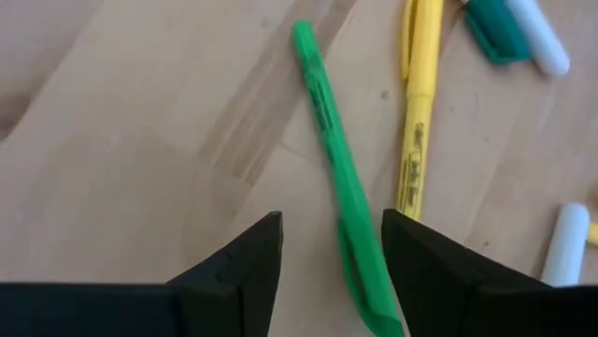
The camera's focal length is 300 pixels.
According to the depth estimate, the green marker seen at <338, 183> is 12.4 cm from the camera.
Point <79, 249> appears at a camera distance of 11.8 cm.
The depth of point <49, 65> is 12.5 cm.
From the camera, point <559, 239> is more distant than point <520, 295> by 8.6 cm.
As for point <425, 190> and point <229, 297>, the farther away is point <425, 190>.
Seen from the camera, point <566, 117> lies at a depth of 15.0 cm.
